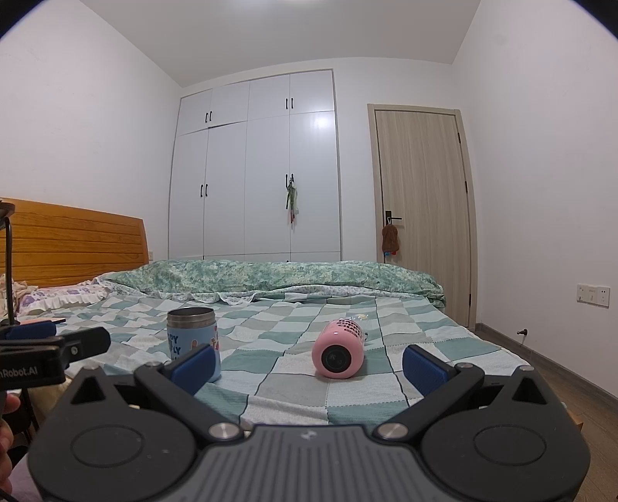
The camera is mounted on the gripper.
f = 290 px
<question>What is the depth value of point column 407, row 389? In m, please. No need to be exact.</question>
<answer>0.3 metres.</answer>
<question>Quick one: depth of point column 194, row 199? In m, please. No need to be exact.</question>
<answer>2.6 metres.</answer>
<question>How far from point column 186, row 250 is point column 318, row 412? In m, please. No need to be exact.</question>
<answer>2.7 metres.</answer>
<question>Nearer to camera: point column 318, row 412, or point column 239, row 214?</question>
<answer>Point column 318, row 412.</answer>
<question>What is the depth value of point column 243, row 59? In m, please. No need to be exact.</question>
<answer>2.2 metres.</answer>
